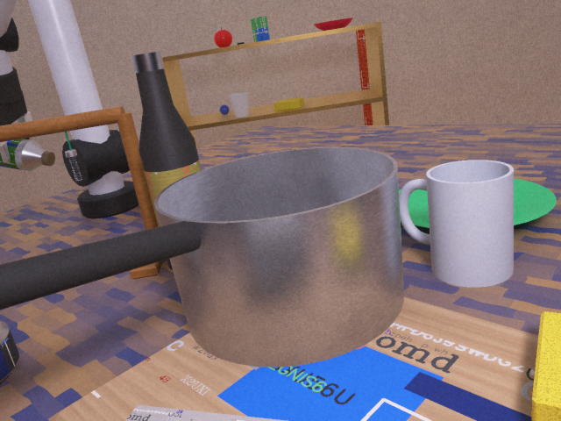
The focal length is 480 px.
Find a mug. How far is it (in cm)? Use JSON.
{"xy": [466, 221], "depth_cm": 39.5}
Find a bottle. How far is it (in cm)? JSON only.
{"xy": [27, 155], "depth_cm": 99.7}
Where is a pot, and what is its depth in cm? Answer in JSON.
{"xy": [261, 265], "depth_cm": 32.1}
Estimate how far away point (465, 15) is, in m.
2.427
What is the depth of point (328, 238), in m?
0.319
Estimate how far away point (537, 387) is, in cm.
26.1
